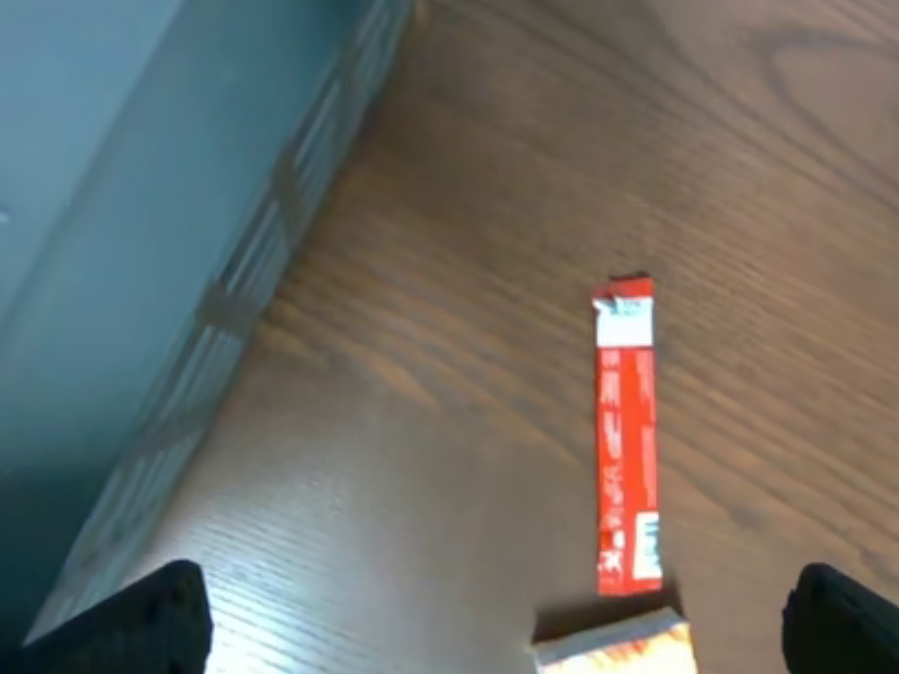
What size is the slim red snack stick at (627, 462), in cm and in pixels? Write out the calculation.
Physical span ~ 15.8 cm
Opposite edges: (625, 279), (630, 594)
Span in pixels = sqrt((630 - 625)**2 + (594 - 279)**2) = 315 px
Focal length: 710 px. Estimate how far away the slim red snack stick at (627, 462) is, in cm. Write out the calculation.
Distance = focal length * physical span / span in pixels = 710 * 15.8 / 315 = 35.6 cm
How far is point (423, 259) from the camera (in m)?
0.35
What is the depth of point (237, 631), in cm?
32.6
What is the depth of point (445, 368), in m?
0.35
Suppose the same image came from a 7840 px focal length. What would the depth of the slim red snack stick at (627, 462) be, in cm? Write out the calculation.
Distance = focal length * physical span / span in pixels = 7840 * 15.8 / 315 = 393.2 cm
